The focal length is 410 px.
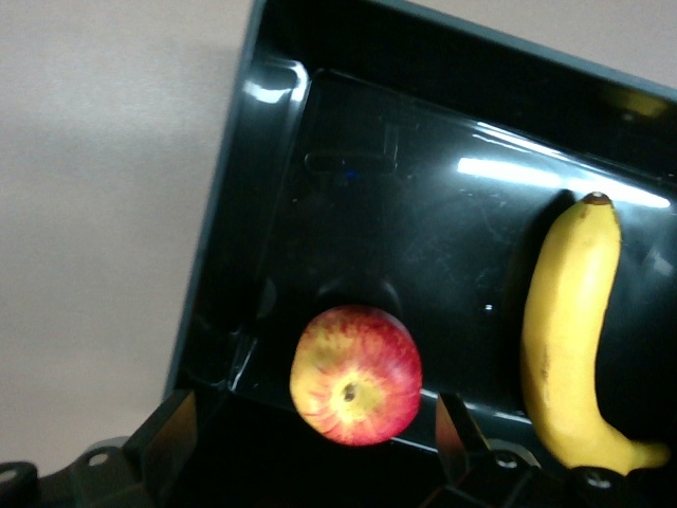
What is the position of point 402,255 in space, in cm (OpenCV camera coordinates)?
(3.8, -0.2, 25.9)

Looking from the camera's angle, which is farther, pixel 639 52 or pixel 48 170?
pixel 48 170

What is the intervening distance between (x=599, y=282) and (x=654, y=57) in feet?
0.43

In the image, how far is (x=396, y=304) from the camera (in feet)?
0.88

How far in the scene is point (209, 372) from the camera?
0.23 meters

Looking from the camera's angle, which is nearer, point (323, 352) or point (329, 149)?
point (323, 352)

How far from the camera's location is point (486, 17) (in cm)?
22.7

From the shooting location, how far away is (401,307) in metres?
0.27

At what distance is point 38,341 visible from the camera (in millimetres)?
285

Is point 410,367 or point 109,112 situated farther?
point 109,112

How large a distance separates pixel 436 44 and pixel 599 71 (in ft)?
0.19

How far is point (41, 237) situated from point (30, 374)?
0.337ft

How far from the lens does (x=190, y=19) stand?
0.23 meters

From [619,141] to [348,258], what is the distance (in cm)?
15.8

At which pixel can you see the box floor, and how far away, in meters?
(401, 234), 0.256 meters

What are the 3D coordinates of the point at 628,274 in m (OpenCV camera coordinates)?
(0.182, 0.010, 0.257)

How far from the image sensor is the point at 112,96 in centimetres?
24.5

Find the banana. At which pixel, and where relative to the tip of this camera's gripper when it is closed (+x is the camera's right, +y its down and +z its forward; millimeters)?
(571, 329), offset (137, -23, 60)

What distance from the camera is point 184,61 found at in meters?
0.24
